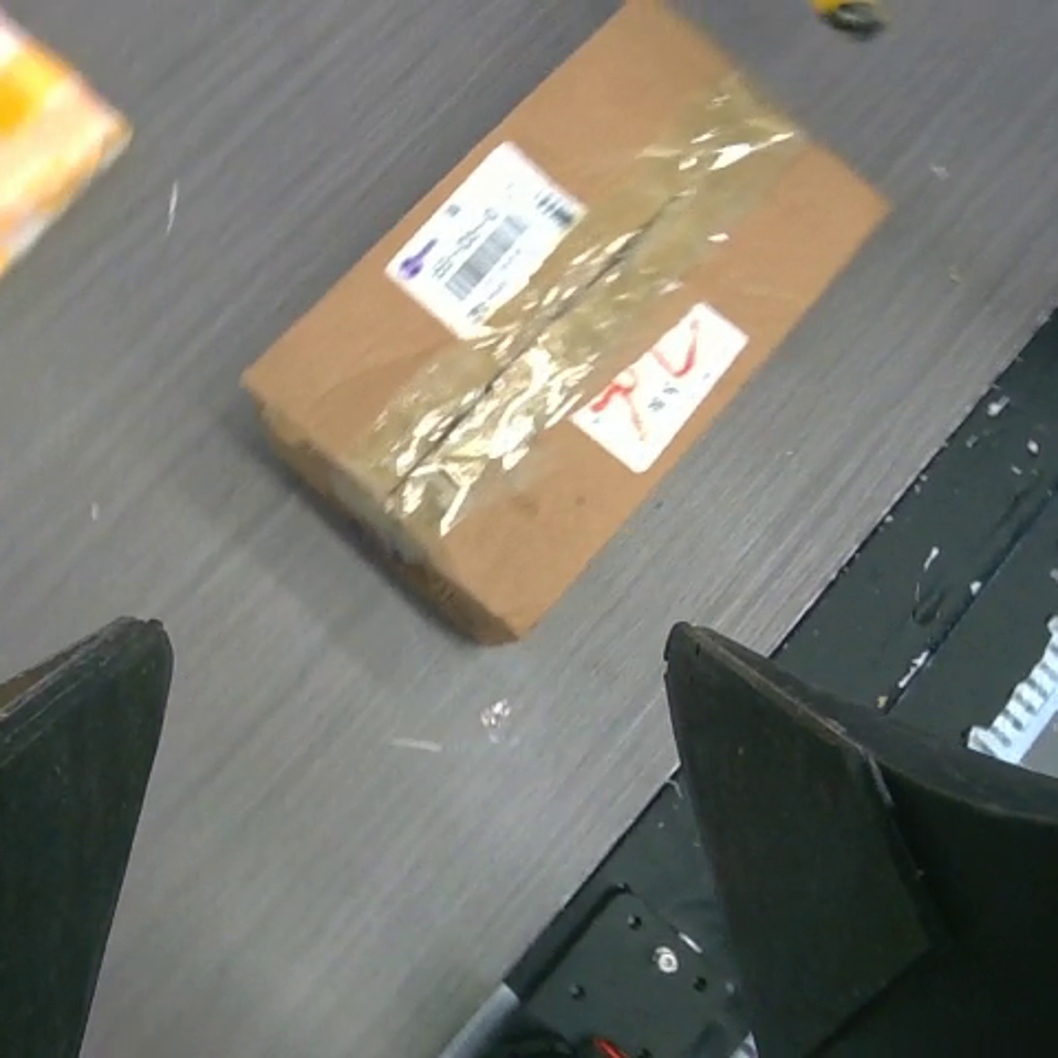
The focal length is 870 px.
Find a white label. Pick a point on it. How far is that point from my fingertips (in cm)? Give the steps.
Where the fingertips would meet: at (414, 640), depth ~ 14.9 cm
White label: at (649, 402), depth ~ 34.2 cm
Ahead = object depth - fingertip depth = 34.2 - 14.9 = 19.3 cm
Right of the fingertips ~ 8.8 cm
Down from the fingertips ~ -7.0 cm
Total distance = sqrt(ahead**2 + right**2 + down**2) = sqrt(19.3**2 + 8.8**2 + (-7.0)**2) = 22.3 cm
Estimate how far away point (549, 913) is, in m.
0.397
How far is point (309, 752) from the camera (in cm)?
39.9
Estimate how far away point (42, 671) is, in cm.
11.3
